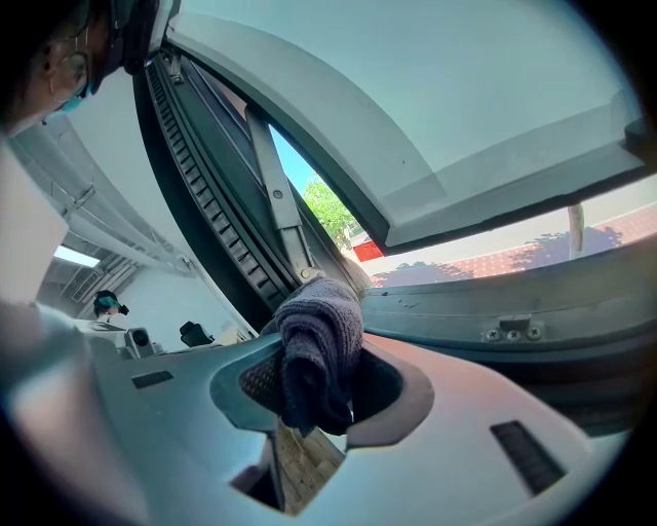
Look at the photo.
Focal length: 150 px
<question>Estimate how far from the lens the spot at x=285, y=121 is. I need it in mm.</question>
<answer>~159 mm</answer>
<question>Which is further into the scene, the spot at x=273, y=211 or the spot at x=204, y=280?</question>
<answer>the spot at x=204, y=280</answer>
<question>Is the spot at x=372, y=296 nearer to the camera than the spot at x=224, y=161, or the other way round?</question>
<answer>the spot at x=224, y=161</answer>
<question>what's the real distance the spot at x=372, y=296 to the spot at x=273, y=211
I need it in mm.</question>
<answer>~171 mm</answer>
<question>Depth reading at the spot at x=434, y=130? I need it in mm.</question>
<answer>~114 mm</answer>
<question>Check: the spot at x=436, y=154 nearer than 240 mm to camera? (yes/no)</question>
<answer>yes</answer>
